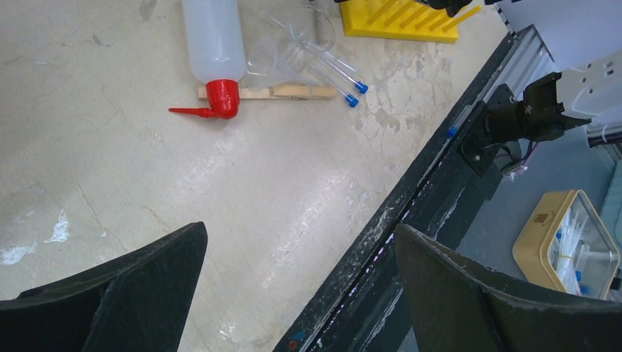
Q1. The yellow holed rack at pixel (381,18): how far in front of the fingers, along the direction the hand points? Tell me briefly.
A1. 41.9 centimeters or so.

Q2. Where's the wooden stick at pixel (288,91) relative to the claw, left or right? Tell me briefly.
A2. Left, no doubt.

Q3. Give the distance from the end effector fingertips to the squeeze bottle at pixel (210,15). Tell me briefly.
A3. Close to 27.9 centimeters.

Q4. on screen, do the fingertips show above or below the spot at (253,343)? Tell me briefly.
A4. The fingertips appear above the spot at (253,343) in the picture.

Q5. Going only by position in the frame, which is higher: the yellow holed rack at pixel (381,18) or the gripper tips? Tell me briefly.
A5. In the frame, the yellow holed rack at pixel (381,18) appears higher than the gripper tips.

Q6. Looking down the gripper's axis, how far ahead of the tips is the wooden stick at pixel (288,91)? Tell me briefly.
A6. It's 26.2 centimeters.

